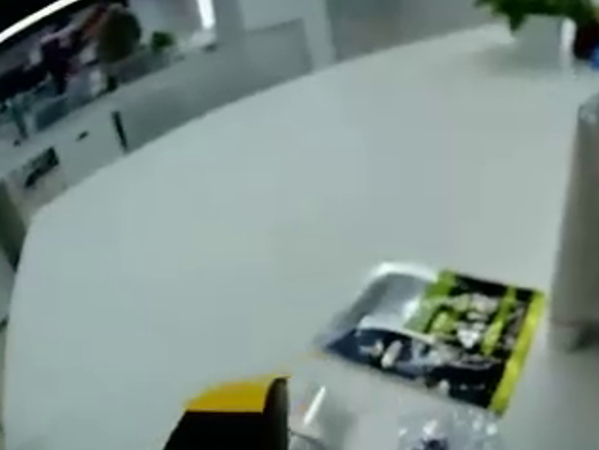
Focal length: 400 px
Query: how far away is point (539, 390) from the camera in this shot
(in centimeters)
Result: about 21.6 centimeters
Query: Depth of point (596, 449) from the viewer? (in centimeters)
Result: about 16.6 centimeters
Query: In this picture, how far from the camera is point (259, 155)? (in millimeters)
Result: about 701 millimeters
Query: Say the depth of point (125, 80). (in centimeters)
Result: about 317.6 centimeters
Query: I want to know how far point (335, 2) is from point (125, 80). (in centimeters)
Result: about 196.1 centimeters
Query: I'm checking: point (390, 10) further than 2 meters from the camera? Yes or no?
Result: yes
